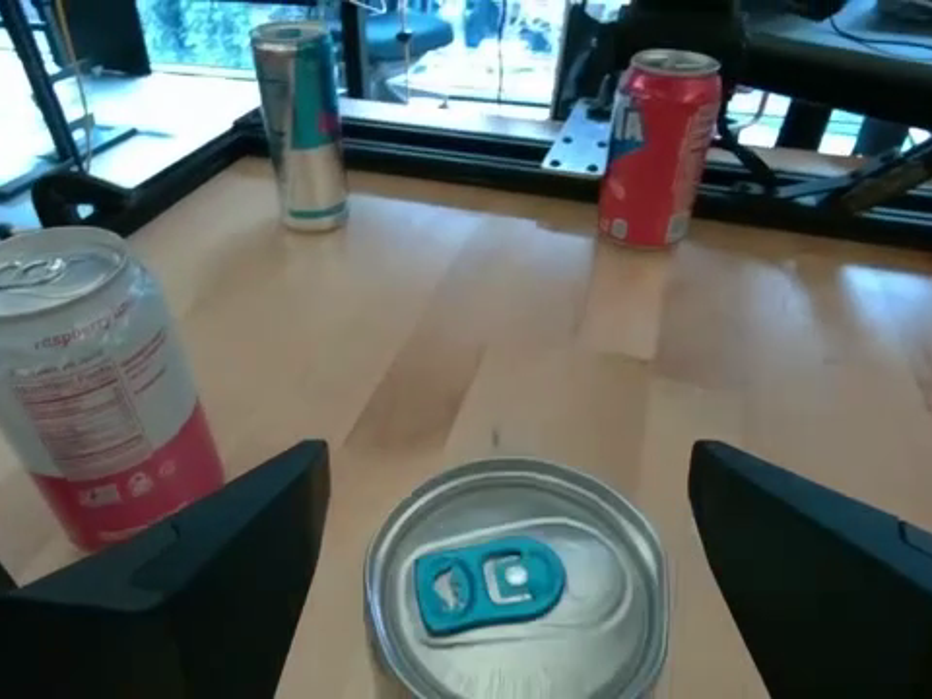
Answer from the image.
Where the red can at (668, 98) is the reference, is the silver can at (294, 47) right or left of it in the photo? left
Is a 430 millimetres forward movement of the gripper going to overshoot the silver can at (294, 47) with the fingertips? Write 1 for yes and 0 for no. 1
